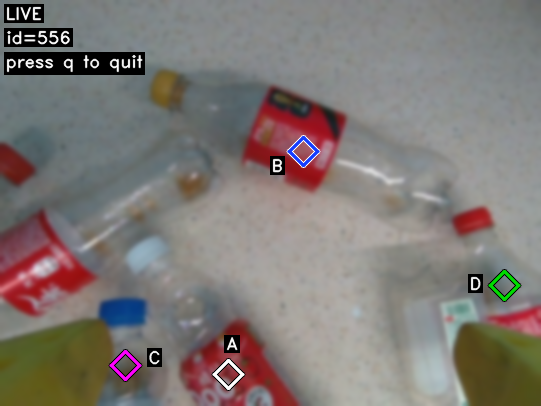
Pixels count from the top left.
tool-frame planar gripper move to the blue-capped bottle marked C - 3.9 inches to the left, 4.5 inches down.
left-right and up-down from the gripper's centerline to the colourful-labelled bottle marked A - 1.3 inches to the left, 4.5 inches down.
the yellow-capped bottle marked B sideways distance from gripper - 0.6 inches to the right.
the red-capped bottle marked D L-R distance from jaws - 6.8 inches to the right.
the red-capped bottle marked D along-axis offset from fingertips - 5.8 inches.
